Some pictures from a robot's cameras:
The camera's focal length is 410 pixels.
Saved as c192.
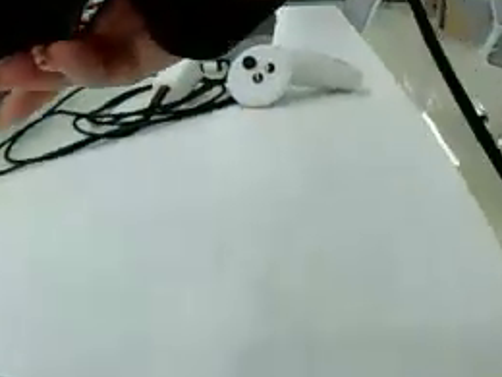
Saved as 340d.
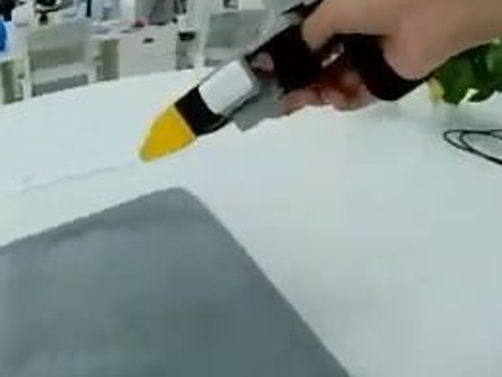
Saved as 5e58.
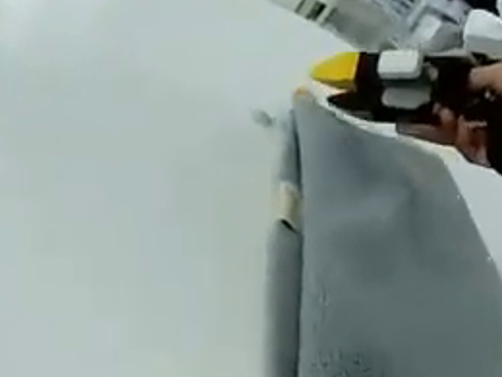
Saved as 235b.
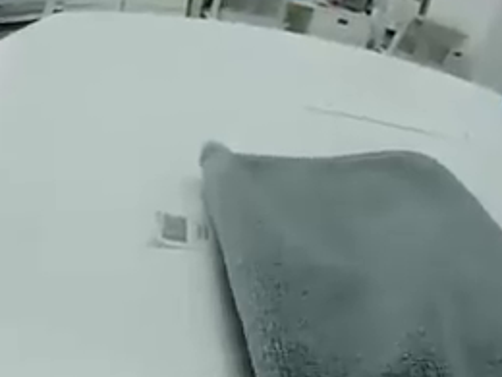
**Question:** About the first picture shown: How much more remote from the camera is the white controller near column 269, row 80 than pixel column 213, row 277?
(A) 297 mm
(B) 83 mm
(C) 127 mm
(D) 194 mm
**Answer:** (D) 194 mm

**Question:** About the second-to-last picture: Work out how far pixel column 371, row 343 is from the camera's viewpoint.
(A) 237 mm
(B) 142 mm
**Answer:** (B) 142 mm

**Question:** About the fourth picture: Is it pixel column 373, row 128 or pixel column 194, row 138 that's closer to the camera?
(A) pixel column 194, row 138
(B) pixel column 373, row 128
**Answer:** (A) pixel column 194, row 138

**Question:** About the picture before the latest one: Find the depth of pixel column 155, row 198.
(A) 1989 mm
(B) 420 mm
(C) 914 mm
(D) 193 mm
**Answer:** (D) 193 mm

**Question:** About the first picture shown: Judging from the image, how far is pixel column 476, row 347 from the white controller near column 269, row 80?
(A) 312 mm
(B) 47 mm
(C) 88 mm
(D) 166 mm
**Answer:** (A) 312 mm

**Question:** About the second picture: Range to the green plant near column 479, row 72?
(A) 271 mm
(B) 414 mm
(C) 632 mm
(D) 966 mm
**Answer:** (C) 632 mm

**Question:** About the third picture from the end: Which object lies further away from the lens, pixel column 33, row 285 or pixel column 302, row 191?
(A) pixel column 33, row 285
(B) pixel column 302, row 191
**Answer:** (B) pixel column 302, row 191

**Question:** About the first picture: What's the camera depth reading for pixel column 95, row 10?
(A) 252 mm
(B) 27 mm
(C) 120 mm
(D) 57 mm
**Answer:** (C) 120 mm

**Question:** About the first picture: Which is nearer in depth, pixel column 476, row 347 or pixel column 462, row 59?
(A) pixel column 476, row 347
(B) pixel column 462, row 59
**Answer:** (A) pixel column 476, row 347

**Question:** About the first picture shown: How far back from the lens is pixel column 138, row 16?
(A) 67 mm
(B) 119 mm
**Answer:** (B) 119 mm

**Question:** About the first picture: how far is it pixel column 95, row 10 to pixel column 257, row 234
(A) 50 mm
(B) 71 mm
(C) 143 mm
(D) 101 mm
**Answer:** (C) 143 mm

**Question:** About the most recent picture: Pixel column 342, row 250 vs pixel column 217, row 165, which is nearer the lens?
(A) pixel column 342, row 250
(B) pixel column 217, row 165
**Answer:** (A) pixel column 342, row 250

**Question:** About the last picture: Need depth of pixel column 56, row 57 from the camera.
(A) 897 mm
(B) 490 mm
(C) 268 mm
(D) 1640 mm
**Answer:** (B) 490 mm

